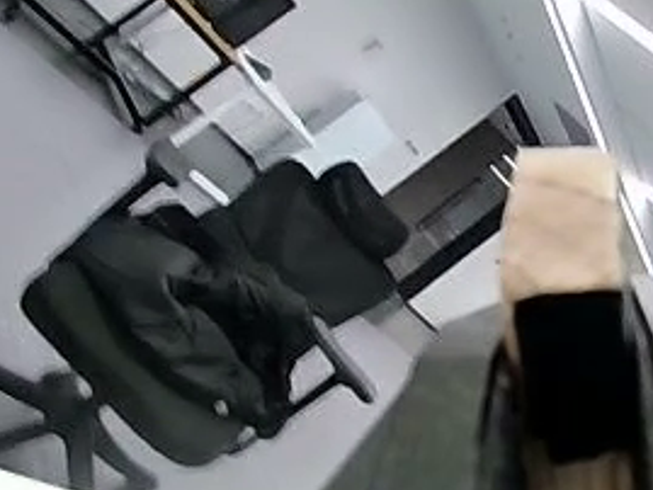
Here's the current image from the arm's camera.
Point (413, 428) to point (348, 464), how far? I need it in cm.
0.7
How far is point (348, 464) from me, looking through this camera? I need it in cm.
6.8
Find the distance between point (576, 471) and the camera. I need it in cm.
7.8
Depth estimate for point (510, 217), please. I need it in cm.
8.6
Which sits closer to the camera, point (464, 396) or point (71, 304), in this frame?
point (464, 396)
